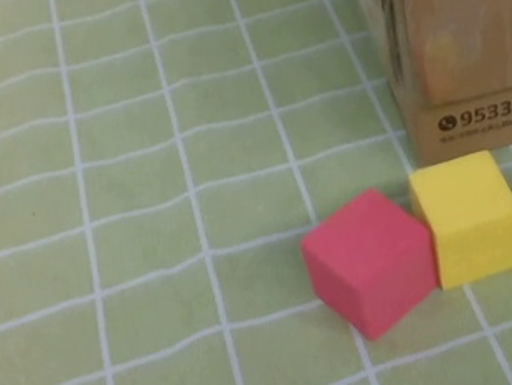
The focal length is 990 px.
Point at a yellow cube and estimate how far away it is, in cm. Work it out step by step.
Pixel: (461, 195)
Edges: (451, 161), (489, 275)
Apparent span = √((489 − 451)² + (275 − 161)²) = 120 px
Physical span ≈ 4.9 cm
Depth = focal length × physical span ÷ apparent span = 990 × 4.9 ÷ 120 = 40.4 cm
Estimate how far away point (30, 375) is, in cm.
39.6
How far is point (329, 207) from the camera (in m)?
0.44
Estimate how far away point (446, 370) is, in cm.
37.6
